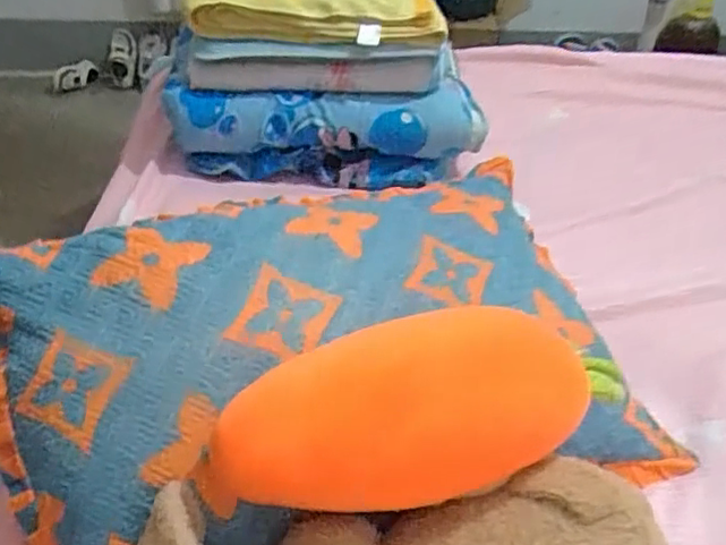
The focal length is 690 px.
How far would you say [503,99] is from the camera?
4.771 ft

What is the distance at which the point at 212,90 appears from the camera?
3.636 ft

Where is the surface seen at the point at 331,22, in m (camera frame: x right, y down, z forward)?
(-0.053, -0.378, 1.071)

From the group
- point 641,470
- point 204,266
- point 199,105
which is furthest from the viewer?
point 199,105

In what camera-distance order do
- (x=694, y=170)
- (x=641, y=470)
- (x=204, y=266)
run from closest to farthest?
(x=204, y=266), (x=641, y=470), (x=694, y=170)

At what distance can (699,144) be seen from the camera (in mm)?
1367

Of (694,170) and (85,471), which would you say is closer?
(85,471)

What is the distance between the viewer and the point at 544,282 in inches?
33.28

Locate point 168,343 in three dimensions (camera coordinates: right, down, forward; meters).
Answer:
(-0.178, 0.065, 0.610)

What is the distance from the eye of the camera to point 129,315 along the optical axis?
0.621 metres

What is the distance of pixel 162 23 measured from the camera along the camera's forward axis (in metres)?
2.238

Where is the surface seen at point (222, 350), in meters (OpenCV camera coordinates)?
(-0.129, 0.071, 0.618)

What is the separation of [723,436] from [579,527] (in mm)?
425

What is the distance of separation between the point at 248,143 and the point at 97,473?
2.203 feet

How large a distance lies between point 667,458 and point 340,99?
68.4cm

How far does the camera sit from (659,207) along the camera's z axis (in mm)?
1225

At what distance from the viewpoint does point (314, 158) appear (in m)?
1.149

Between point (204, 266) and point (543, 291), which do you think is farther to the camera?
point (543, 291)

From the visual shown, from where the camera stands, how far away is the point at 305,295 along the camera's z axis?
2.217 ft

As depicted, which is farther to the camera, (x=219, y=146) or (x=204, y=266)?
(x=219, y=146)

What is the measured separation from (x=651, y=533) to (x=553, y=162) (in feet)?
2.647

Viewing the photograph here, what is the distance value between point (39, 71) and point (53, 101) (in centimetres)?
12.0

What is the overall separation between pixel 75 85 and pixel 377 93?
1.887 meters
